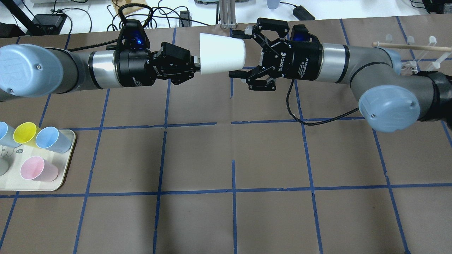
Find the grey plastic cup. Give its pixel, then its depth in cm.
(5, 162), 85.2 cm
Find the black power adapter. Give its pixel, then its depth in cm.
(299, 11), 116.8 cm
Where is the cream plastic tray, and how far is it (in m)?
(13, 180), 0.835 m
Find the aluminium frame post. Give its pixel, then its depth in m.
(227, 7), 0.970 m
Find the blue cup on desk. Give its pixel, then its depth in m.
(272, 4), 1.188 m
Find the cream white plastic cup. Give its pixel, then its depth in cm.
(5, 161), 85.2 cm
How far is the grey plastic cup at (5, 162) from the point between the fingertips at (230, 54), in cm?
89.1
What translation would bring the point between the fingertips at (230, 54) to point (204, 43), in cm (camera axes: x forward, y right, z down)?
-5.6, -4.7, -0.3
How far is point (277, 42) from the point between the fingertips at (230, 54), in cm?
9.6
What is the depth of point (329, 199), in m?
0.76
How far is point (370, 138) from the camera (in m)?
0.83
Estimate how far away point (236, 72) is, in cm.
52.8
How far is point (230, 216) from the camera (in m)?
0.76
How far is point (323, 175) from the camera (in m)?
0.79
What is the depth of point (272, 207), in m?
0.76
